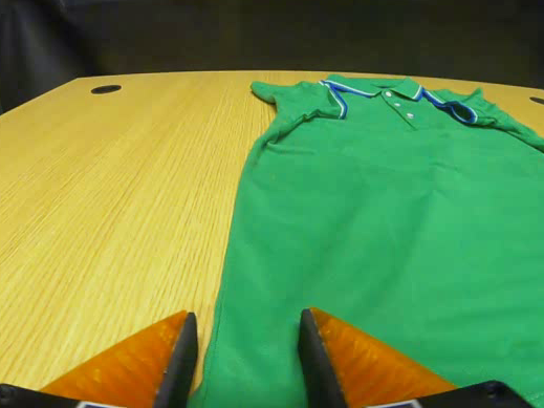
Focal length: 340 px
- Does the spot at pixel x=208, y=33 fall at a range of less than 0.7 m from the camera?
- yes
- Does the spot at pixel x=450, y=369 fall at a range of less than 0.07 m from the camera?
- no
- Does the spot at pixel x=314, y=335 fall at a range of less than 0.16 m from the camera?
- yes
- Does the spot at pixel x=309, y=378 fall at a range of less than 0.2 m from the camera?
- yes
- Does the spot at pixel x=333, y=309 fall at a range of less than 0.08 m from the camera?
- no
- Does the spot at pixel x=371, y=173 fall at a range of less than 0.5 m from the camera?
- yes
